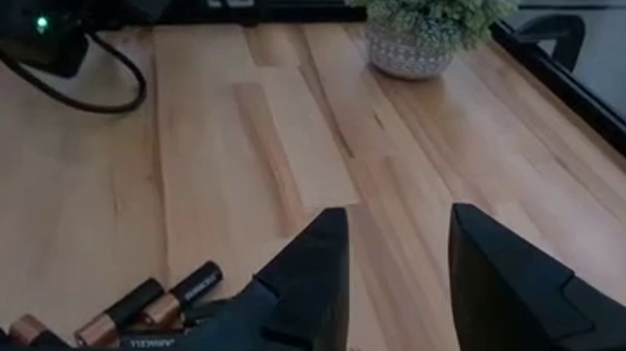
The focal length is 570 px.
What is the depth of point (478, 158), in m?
0.465
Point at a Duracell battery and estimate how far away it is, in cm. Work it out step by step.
Position in the image: (161, 313)
Endpoints: (148, 324), (219, 269)
Apparent size = sqrt((219 - 148)^2 + (324 - 269)^2) = 90 px
Real size ≈ 4.7 cm
Depth = focal length * real size / apparent size = 570 * 4.7 / 90 = 29.8 cm
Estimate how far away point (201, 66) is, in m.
0.537
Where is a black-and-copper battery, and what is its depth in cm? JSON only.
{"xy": [23, 329], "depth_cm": 27.9}
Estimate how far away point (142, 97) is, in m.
0.478
